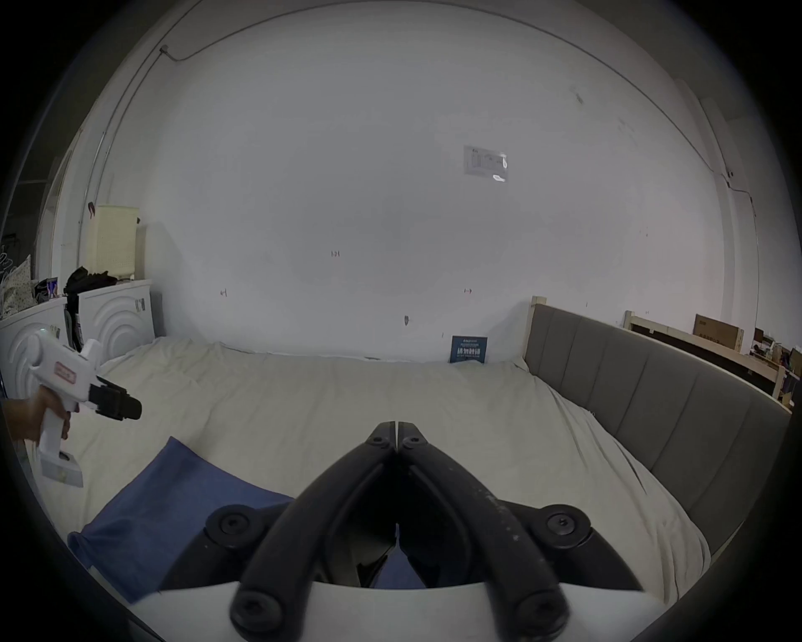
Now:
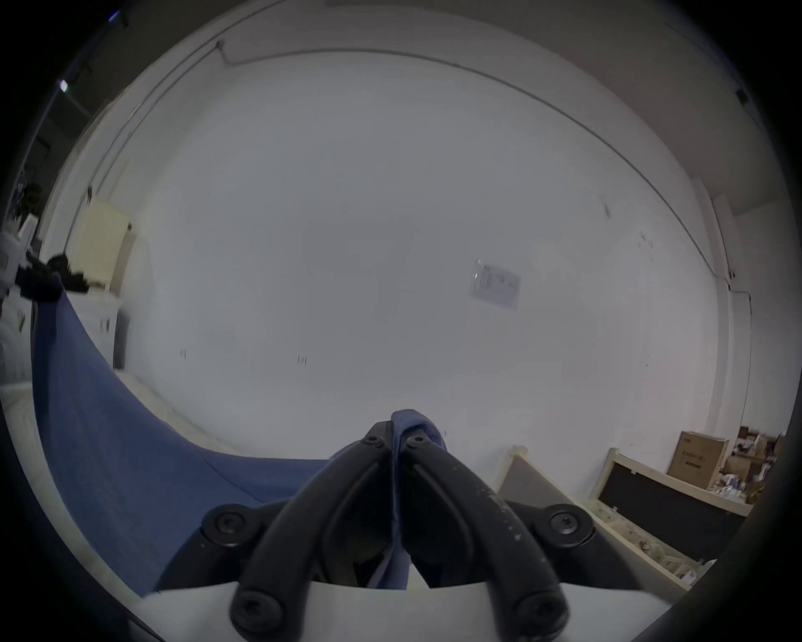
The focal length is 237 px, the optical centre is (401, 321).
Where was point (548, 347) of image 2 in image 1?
[544, 212]
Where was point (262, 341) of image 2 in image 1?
[296, 249]
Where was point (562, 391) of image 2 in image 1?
[566, 251]
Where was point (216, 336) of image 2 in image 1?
[252, 262]
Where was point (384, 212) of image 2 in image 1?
[378, 123]
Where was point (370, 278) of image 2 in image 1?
[379, 174]
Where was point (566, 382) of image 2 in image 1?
[568, 243]
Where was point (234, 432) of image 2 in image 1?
[285, 341]
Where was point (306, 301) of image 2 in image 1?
[328, 205]
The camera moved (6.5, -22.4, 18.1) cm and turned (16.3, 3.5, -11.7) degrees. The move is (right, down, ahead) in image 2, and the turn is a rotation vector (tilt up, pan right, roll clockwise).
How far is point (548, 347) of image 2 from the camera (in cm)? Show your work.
In image 1: (544, 212)
Lens distortion: too large to triangulate
Estimated depth ≈ 94.4 cm
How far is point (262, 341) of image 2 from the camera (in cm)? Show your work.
In image 1: (296, 249)
Lens distortion: too large to triangulate
Estimated depth ≈ 85.9 cm
